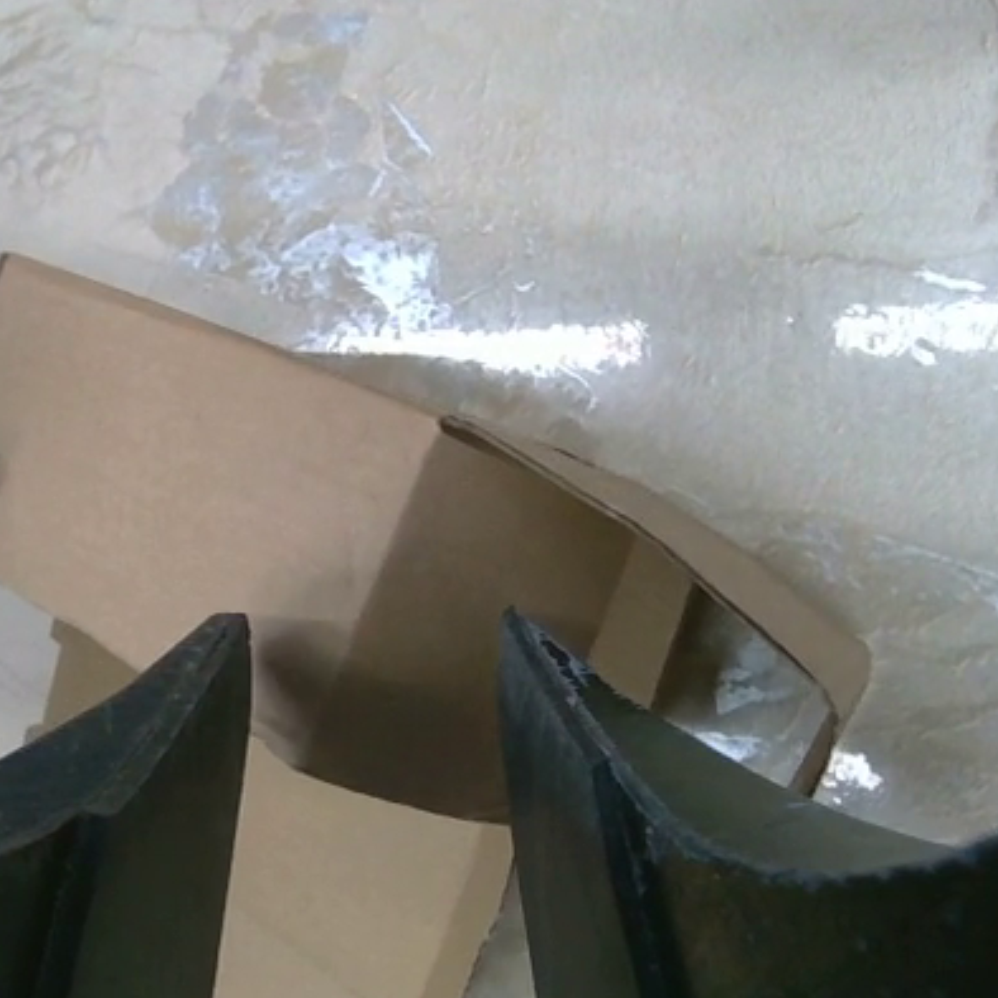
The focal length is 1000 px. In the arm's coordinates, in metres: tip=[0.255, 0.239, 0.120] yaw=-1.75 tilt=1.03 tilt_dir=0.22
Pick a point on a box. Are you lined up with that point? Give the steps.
Box: at (181, 472)
Going straight down, the gripper lands at: (367, 634)
Gap right in the image ≈ -0.036 m
Gap up in the image ≈ 0.025 m
Image right, in the arm's axes = (cos(yaw), sin(yaw)) = (cos(-1.75), sin(-1.75)) = (-0.178, -0.984)
Image up, in the arm's axes = (-sin(yaw), cos(yaw)) = (0.984, -0.178)
Move = gap right · image right + gap up · image up = -0.036 · (-0.178, -0.984) + 0.025 · (0.984, -0.178) = (0.031, 0.031) m
Target = tip + move = (0.255, 0.239) + (0.031, 0.031) = (0.286, 0.270) m
Distance to move = √(0.031² + 0.031²) = 0.044 m
Lined up (within 0.02 m)? 0.044 ≥ 0.02, so no
